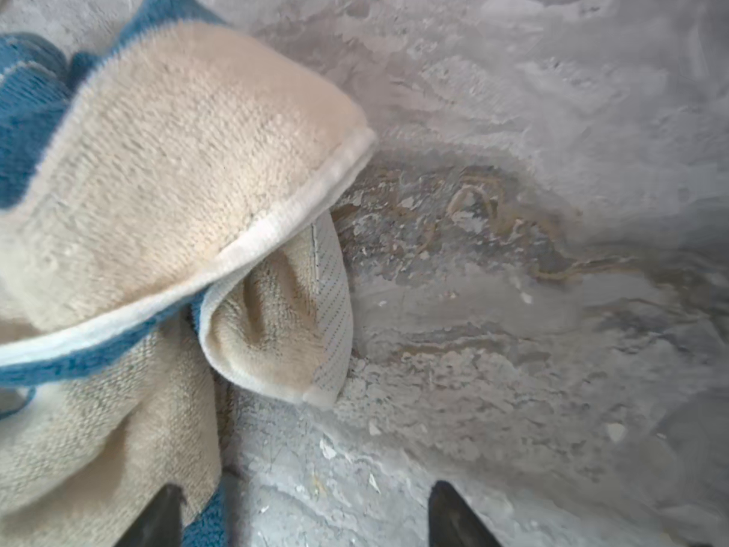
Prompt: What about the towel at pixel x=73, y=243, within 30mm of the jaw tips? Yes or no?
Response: no

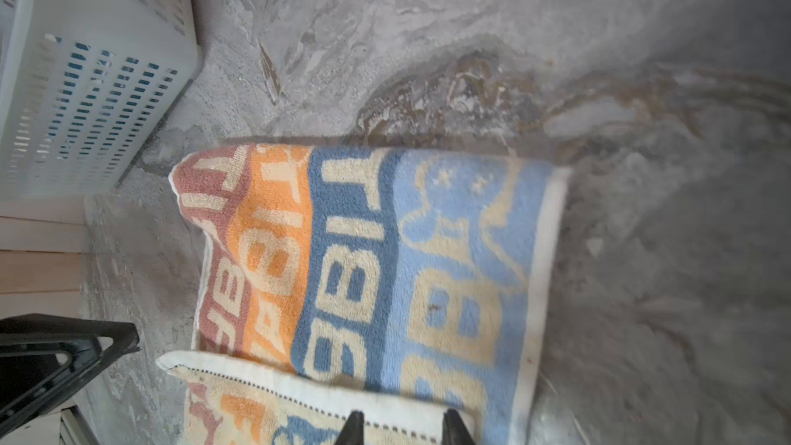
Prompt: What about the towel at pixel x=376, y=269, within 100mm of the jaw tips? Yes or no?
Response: yes

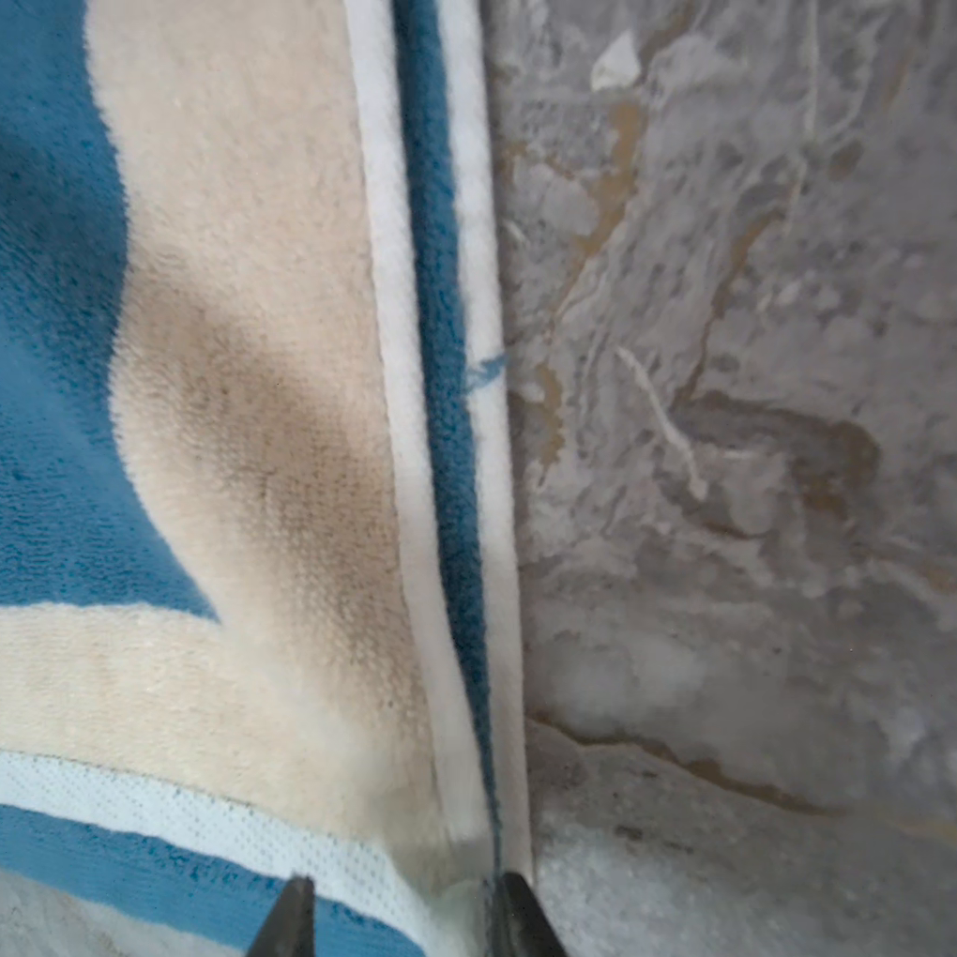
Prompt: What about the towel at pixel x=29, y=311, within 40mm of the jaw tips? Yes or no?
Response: no

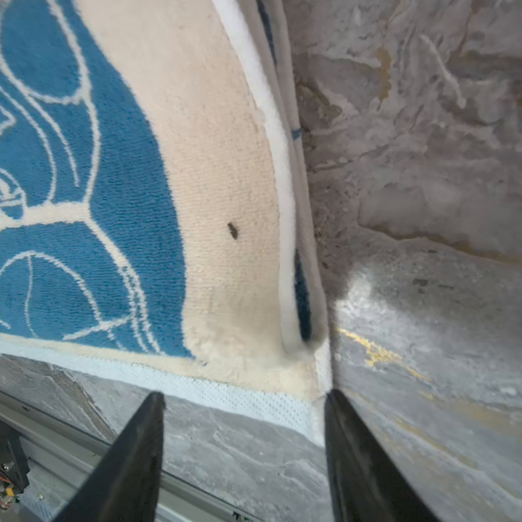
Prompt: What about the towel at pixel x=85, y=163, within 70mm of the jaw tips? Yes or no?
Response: no

